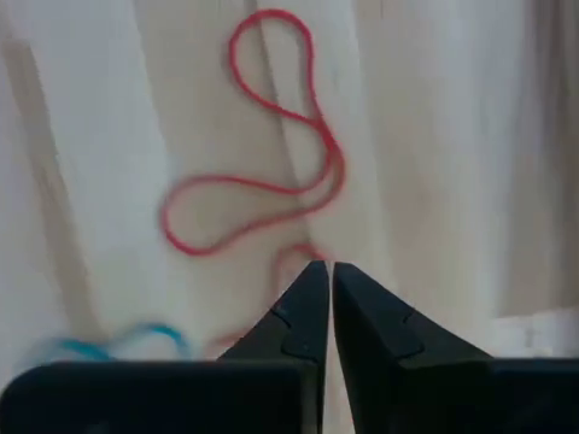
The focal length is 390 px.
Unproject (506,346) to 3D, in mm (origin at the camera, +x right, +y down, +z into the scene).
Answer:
(103, 62, 182)

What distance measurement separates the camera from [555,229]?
0.576 ft

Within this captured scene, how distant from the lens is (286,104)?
0.167m

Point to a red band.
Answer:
[331, 144]

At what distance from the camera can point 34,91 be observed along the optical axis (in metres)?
0.165

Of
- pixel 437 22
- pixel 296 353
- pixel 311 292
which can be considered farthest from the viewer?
pixel 437 22

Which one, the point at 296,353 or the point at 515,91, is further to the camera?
the point at 515,91

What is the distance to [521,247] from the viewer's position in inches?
6.95

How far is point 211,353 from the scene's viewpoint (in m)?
0.181

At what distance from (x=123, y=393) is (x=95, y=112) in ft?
0.521

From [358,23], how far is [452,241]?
0.104 metres

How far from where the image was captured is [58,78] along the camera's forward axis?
0.540 ft

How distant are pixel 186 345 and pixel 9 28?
0.503 feet

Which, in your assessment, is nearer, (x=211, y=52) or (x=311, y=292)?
(x=311, y=292)

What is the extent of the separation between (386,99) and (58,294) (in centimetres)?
16.9

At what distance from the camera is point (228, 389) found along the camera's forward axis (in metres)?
0.035

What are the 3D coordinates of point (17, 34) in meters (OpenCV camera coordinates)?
(-0.112, -0.075, 0.162)

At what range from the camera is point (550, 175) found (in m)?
0.173
